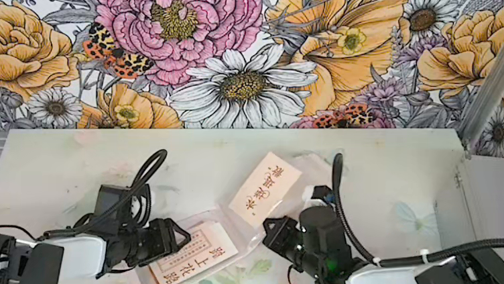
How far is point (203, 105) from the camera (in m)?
1.22
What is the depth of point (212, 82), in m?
1.17
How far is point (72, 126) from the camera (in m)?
1.26
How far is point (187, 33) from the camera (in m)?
1.07
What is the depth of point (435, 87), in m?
1.19
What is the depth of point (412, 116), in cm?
125.8
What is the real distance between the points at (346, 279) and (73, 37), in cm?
74.0
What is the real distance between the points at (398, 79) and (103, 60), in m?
0.67
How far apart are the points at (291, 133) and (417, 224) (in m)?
0.38
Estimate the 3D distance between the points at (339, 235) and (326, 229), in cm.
3.0
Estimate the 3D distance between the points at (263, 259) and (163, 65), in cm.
47.4
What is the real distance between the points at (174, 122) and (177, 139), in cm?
4.7
